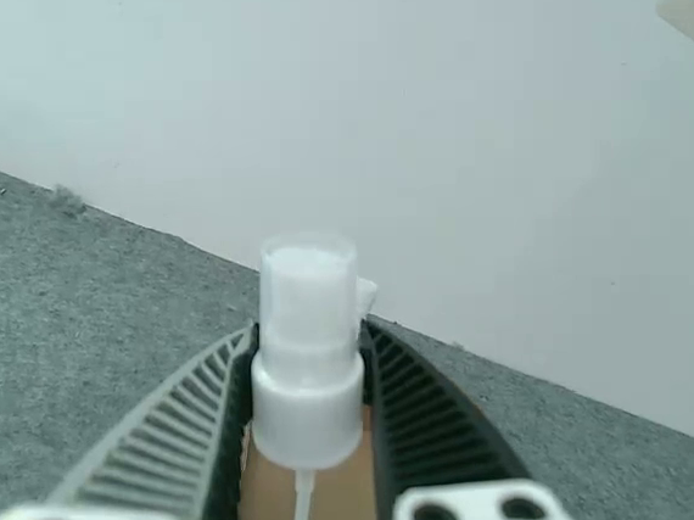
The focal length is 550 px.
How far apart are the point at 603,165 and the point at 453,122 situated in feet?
0.442

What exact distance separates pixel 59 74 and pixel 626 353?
23.50 inches

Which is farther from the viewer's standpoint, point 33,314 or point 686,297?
point 686,297

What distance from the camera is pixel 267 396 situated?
0.113 metres

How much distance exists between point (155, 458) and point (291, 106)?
405 millimetres

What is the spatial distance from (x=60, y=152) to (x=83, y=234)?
78mm

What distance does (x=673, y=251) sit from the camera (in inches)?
20.20

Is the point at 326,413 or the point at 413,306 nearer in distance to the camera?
the point at 326,413

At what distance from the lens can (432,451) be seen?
90mm

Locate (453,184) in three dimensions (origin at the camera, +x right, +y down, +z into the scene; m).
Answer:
(0.094, -0.067, 0.488)

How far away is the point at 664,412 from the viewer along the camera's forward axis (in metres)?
0.613

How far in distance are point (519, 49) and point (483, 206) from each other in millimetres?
134

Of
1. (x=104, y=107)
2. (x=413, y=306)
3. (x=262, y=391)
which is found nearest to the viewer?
(x=262, y=391)

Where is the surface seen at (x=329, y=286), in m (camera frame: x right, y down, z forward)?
(-0.003, 0.005, 0.107)

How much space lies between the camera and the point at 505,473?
0.275 ft

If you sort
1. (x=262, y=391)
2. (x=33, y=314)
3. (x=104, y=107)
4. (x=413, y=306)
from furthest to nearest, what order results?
1. (x=413, y=306)
2. (x=104, y=107)
3. (x=33, y=314)
4. (x=262, y=391)

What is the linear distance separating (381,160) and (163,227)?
0.217 metres

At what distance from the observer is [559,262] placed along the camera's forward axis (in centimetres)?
52.5

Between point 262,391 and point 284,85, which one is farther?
point 284,85

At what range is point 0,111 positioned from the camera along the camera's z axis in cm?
46.8

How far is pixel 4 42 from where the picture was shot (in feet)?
1.437

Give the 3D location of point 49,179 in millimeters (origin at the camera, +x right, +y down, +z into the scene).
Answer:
(-273, -74, 499)

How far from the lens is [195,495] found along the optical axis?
3.15 inches
